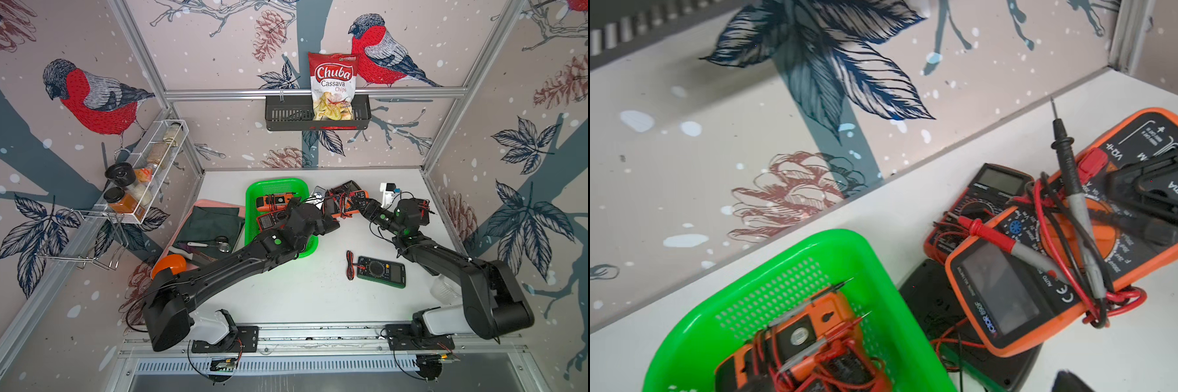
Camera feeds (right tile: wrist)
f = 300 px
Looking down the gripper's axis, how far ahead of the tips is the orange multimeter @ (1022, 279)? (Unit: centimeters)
Approximately 9.9 cm.
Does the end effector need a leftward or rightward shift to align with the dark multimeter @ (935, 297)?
Right.
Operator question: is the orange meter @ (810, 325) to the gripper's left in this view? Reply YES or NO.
YES.
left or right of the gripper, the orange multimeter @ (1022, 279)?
Right.
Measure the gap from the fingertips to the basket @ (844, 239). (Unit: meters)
Approximately 0.289 m.
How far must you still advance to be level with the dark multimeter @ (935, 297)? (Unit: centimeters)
Approximately 22.0 cm.
